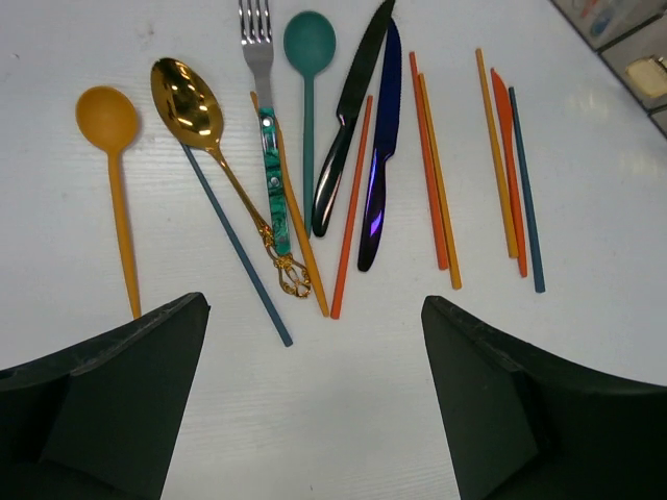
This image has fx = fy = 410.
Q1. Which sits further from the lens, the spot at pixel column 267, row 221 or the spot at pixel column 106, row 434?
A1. the spot at pixel column 267, row 221

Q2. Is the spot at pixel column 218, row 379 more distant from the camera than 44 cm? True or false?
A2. false

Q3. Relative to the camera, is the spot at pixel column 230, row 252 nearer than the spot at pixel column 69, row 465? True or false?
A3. false

